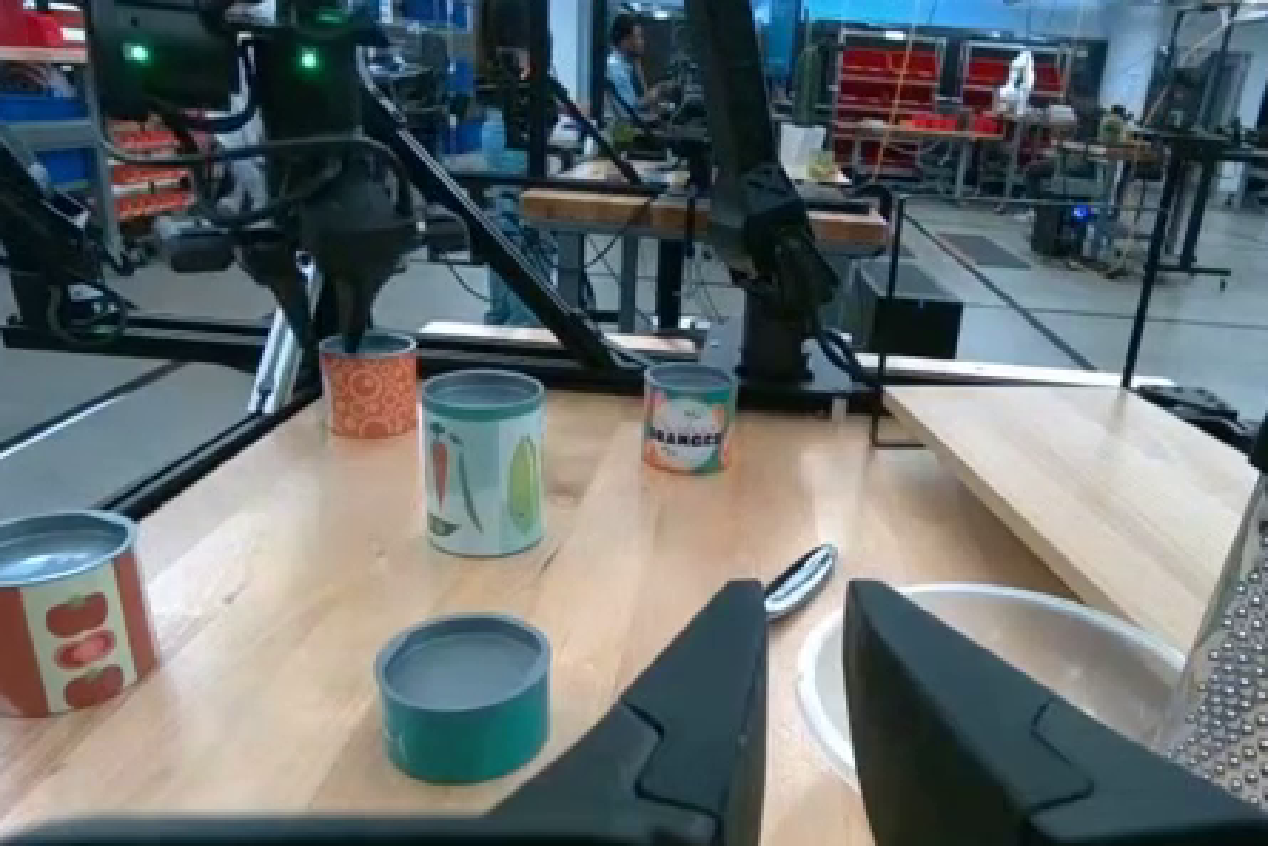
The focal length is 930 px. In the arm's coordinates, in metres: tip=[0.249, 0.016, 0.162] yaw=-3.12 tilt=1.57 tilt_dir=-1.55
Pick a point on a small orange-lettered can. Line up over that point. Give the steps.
Small orange-lettered can: pixel (41, 573)
Where the gripper would land: below the picture
Gap right in the picture ≈ -0.261 m
Gap up in the picture ≈ 0.210 m
Picture right, in the arm's axes = (cos(yaw), sin(yaw)) = (cos(-3.12), sin(-3.12)) = (-1.000, -0.022)
Picture up, in the arm's axes = (-sin(yaw), cos(yaw)) = (0.022, -1.000)
Move = gap right × picture right + gap up × picture up = -0.261 × (-1.000, -0.022) + 0.210 × (0.022, -1.000) = (0.266, -0.204) m
Target = tip + move = (0.249, 0.016) + (0.266, -0.204) = (0.515, -0.188) m
Distance to move = √(0.266² + (-0.204)²) = 0.335 m
Lined up before moving (within 0.02 m)? 0.335 ≥ 0.02, so no
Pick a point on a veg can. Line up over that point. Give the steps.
Veg can: pixel (485, 405)
Where the gripper would land: below the picture
Gap right in the picture ≈ -0.127 m
Gap up in the picture ≈ 0.352 m
Picture right, in the arm's axes = (cos(yaw), sin(yaw)) = (cos(-3.12), sin(-3.12)) = (-1.000, -0.022)
Picture up, in the arm's axes = (-sin(yaw), cos(yaw)) = (0.022, -1.000)
Move = gap right × picture right + gap up × picture up = -0.127 × (-1.000, -0.022) + 0.352 × (0.022, -1.000) = (0.135, -0.349) m
Target = tip + move = (0.249, 0.016) + (0.135, -0.349) = (0.384, -0.333) m
Distance to move = √(0.135² + (-0.349)²) = 0.374 m
Lined up before moving (within 0.02 m)? 0.374 ≥ 0.02, so no
